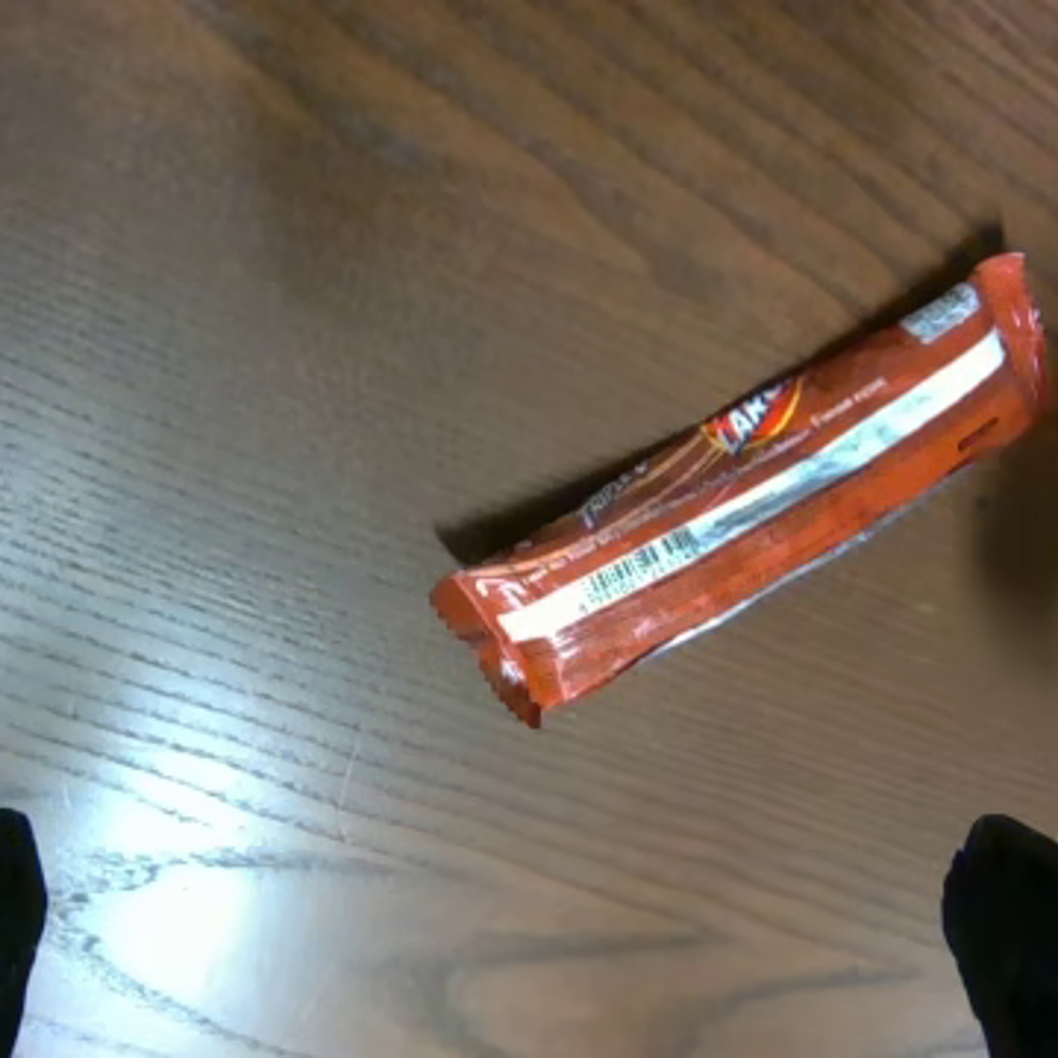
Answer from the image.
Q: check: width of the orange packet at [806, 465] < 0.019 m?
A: No.
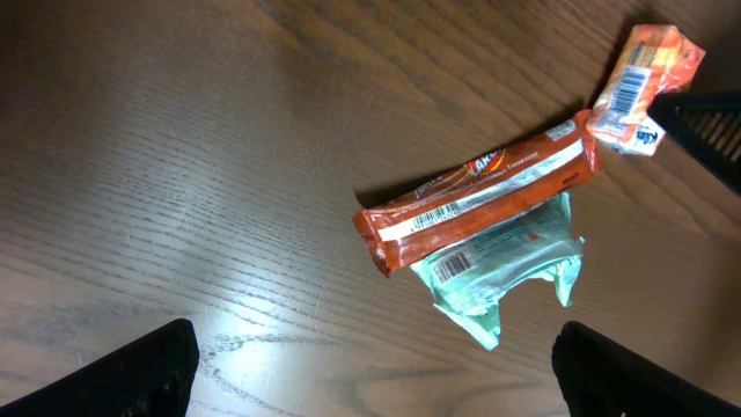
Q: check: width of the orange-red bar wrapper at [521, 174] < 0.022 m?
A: No.
